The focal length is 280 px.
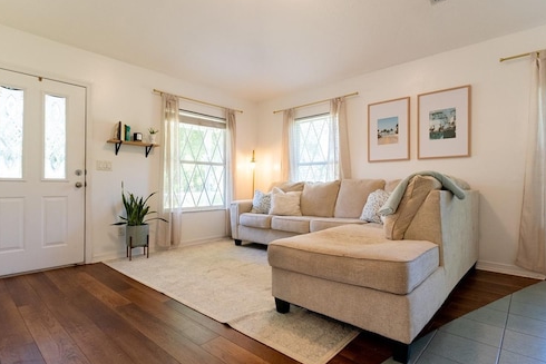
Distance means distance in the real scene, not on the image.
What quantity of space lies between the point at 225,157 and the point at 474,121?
340cm

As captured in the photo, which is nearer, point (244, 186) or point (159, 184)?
point (159, 184)

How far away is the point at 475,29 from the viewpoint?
9.01 feet

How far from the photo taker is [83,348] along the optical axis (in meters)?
1.50

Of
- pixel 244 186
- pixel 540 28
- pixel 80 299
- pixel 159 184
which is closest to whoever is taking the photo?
pixel 80 299

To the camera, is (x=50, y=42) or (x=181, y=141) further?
(x=181, y=141)

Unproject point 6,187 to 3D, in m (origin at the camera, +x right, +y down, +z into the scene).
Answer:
(-2.59, 0.06, 2.70)

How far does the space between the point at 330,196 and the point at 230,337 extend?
2.52 metres

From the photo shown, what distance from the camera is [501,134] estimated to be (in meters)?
2.88

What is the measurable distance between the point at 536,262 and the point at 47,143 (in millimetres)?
5019

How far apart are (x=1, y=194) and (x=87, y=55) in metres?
1.74

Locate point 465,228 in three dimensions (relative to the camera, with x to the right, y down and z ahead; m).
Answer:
(1.62, 0.39, 2.34)

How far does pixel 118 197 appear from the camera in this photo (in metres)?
3.45

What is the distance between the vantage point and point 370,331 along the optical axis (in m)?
1.45

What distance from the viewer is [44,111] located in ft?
9.56

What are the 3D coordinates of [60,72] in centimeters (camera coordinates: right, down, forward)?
(-230, -118, 303)

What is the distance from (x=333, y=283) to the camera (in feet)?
5.27

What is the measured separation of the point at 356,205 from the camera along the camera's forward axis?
11.5 feet

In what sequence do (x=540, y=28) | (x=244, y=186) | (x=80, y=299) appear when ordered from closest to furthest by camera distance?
(x=80, y=299) → (x=540, y=28) → (x=244, y=186)

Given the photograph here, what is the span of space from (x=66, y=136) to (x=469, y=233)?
4190 mm

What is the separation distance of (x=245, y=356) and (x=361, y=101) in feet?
11.5

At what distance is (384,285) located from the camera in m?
1.38

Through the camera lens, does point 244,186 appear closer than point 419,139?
No
